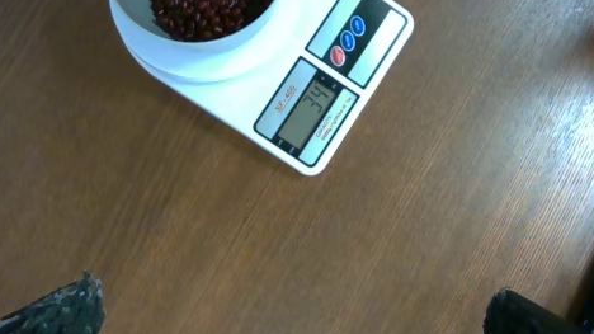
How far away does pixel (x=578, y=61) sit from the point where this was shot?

33.2 cm

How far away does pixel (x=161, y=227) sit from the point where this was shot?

32.7 cm

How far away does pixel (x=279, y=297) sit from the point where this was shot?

31.9 cm

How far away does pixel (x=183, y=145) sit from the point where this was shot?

33.3 cm

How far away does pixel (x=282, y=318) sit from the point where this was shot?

31.8 cm

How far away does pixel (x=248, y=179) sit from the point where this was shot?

32.9 cm

